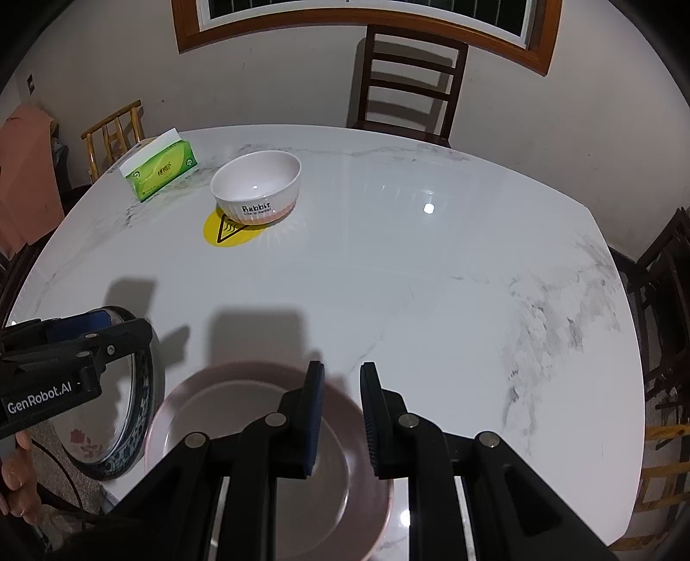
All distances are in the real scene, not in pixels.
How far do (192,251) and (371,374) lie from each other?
0.292 meters

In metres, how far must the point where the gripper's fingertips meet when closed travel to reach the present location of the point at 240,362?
0.062

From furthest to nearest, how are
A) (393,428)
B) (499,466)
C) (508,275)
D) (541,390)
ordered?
(508,275)
(541,390)
(393,428)
(499,466)

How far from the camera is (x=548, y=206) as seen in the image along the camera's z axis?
15.01 inches

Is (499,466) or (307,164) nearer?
(499,466)

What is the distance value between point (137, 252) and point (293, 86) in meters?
0.963

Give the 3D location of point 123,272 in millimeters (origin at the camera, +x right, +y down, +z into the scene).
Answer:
(-310, -38, 283)

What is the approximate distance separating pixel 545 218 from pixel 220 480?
0.545m

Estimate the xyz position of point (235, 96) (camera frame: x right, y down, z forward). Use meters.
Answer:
(-0.470, -0.900, 0.859)

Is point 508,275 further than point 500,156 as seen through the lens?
No

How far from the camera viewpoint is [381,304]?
0.263 meters

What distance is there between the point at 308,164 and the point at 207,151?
250 mm

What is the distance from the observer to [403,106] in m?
0.836

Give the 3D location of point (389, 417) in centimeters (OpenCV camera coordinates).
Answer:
(1.6, 4.0, 8.2)

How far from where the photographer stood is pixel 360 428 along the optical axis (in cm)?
13.0

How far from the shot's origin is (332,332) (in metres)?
0.247

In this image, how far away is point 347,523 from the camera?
0.337ft

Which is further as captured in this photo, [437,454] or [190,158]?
[190,158]

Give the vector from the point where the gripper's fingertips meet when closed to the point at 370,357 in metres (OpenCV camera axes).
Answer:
(0.026, 0.017, 0.106)

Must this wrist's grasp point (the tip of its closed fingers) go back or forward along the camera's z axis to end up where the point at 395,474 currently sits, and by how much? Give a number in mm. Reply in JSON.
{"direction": "back", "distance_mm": 64}

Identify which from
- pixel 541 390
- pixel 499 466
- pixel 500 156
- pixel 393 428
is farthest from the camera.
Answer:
pixel 500 156

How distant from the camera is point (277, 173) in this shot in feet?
1.062

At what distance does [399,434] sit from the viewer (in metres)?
0.074

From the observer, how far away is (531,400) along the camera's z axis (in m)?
0.207

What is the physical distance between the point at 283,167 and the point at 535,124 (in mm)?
1118

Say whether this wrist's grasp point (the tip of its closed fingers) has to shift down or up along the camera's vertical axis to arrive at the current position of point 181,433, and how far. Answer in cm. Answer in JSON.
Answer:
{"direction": "down", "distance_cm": 4.6}

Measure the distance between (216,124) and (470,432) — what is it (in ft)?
4.722
